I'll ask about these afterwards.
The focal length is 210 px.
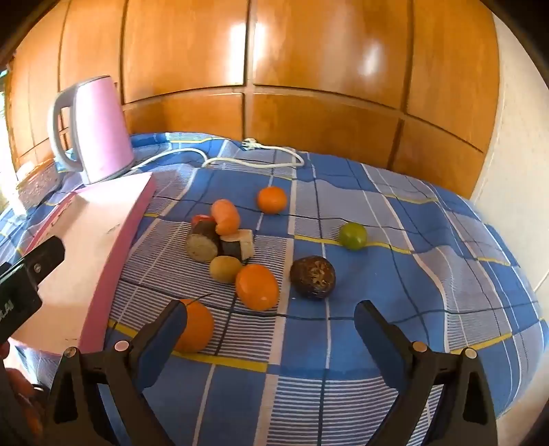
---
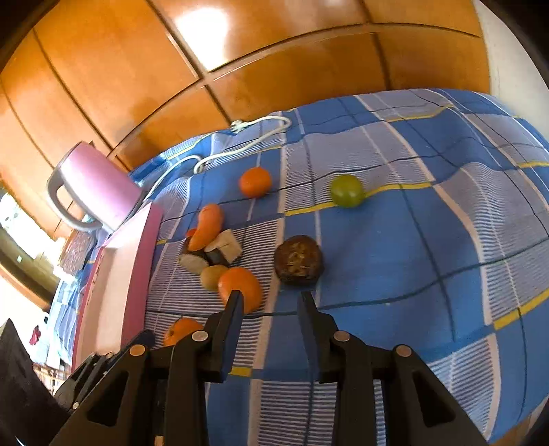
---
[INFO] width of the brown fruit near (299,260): 3.8 centimetres
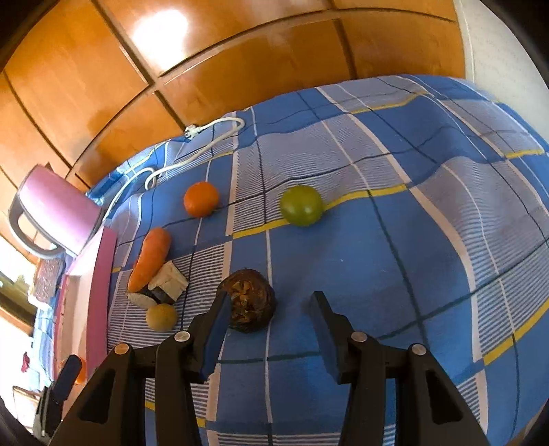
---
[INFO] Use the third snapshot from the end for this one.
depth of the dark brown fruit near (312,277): 17.3 centimetres
